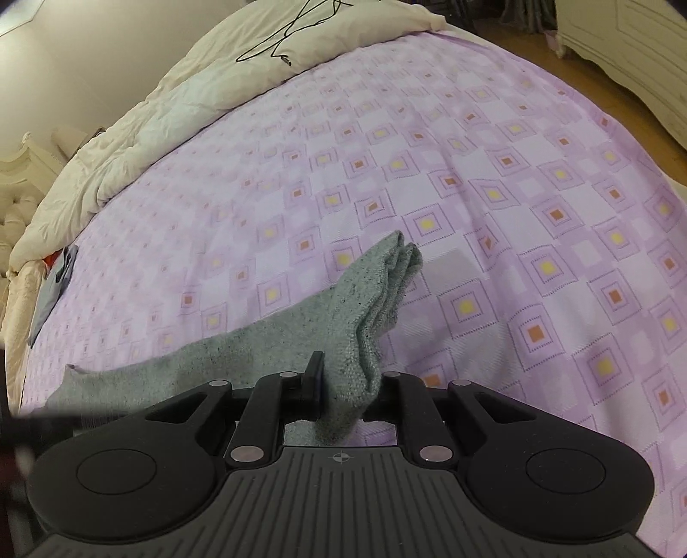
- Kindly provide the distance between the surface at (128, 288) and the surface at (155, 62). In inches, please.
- Best guess: 77.7 in.
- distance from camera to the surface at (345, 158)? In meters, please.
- 0.371 m from the camera.
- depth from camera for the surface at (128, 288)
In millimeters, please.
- Approximately 441 mm.
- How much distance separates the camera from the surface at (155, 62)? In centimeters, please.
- 142.9 cm from the camera.
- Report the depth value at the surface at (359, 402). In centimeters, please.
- I'd estimate 9.1 cm.
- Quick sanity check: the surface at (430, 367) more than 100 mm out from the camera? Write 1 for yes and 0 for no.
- 1
